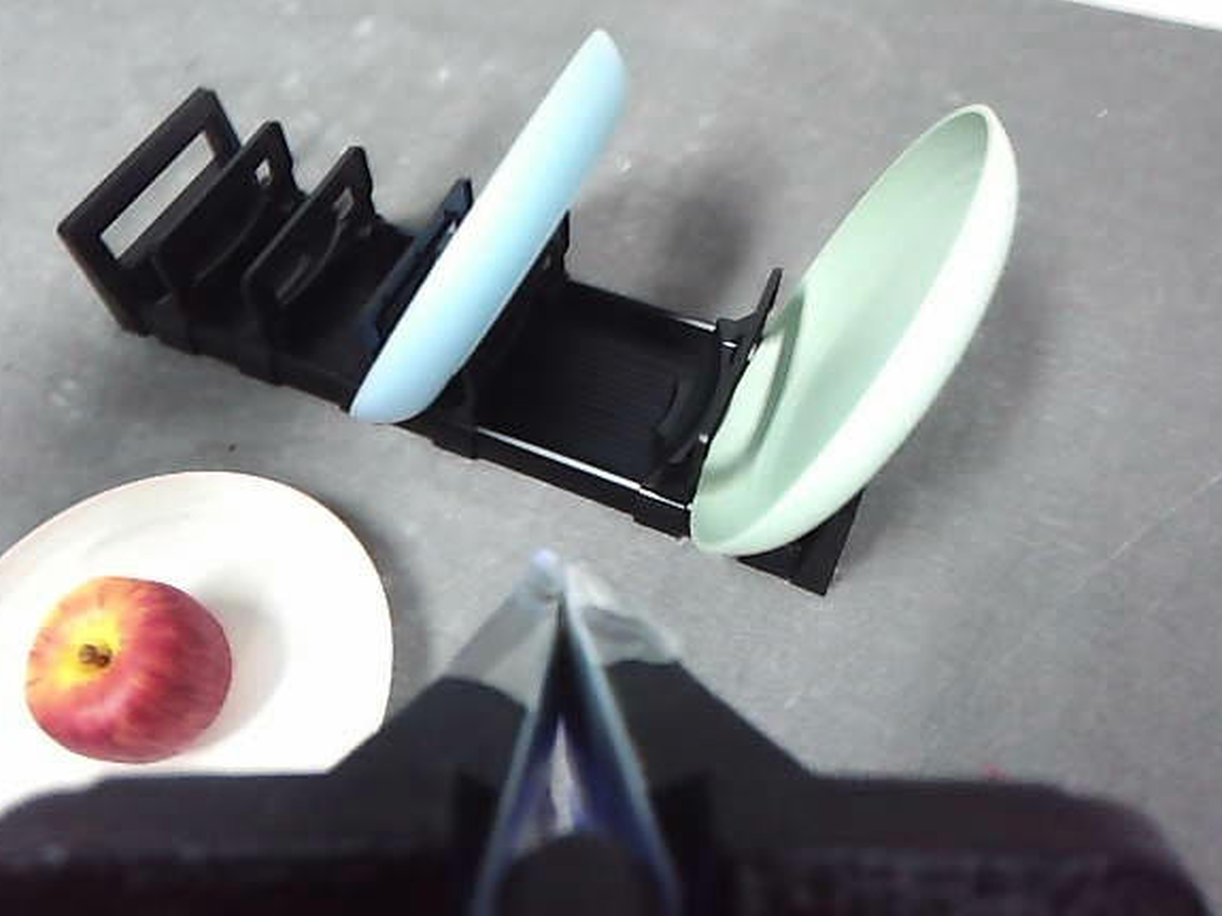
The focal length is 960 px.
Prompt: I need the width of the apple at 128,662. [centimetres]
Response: Approximately 7.2 cm

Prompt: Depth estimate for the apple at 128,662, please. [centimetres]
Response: Approximately 35.3 cm

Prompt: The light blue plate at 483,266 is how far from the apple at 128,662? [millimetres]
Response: Approximately 195 mm

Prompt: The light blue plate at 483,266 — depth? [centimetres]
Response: Approximately 33.4 cm

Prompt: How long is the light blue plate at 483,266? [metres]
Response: Approximately 0.173 m

